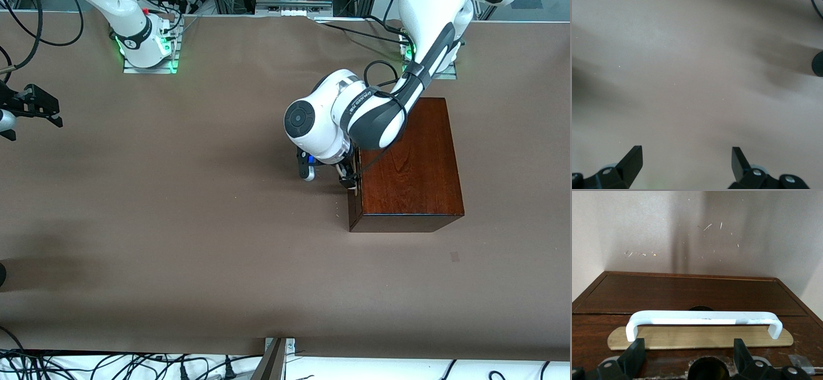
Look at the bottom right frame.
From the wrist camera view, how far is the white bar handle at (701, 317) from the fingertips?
3.9 cm
